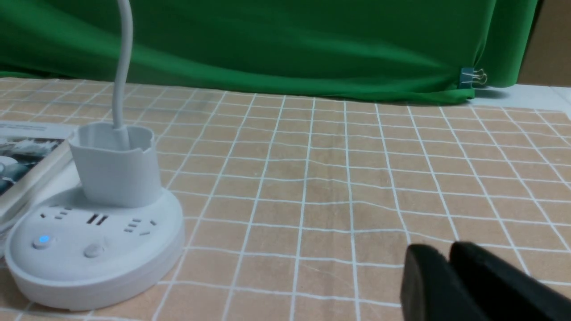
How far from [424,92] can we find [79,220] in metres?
0.511

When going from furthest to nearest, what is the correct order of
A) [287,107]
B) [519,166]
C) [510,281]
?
[287,107] → [519,166] → [510,281]

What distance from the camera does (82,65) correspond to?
640 mm

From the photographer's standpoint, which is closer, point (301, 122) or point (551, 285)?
point (551, 285)

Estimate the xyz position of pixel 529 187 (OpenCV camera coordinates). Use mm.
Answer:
(255, 21, 440)

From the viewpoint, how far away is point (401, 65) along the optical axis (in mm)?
609

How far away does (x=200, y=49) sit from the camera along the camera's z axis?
24.33 inches

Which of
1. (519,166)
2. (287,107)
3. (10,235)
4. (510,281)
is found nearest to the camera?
(510,281)

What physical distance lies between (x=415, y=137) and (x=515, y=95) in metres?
0.250

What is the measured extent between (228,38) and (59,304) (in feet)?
1.446

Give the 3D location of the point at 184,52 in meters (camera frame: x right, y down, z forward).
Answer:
(-0.169, -0.177, 0.624)

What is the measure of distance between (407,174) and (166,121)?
12.30 inches

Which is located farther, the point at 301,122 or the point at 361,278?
the point at 301,122

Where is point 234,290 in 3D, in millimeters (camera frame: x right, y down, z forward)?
(-45, 93, 307)

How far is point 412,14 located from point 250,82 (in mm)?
255

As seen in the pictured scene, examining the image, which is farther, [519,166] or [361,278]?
[519,166]

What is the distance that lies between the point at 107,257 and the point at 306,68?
430mm

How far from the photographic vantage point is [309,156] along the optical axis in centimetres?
47.6

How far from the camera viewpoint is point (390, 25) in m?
0.580

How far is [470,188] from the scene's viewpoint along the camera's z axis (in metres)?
0.434

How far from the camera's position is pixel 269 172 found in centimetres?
44.4

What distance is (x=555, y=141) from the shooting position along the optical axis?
529 mm

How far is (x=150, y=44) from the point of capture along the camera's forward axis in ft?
2.035
